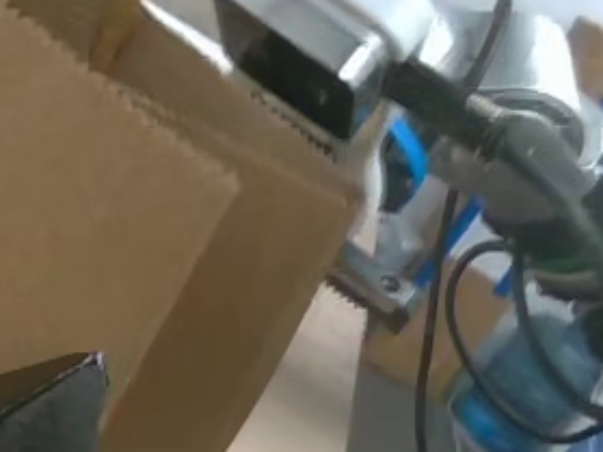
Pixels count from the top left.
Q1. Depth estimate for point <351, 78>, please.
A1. about 23.3 cm

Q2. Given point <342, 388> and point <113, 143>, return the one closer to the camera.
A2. point <113, 143>

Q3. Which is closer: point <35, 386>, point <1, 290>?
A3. point <35, 386>

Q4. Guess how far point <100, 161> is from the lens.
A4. about 10.3 cm

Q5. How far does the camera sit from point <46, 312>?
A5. about 10.3 cm

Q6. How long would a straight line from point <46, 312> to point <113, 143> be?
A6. about 2.2 cm

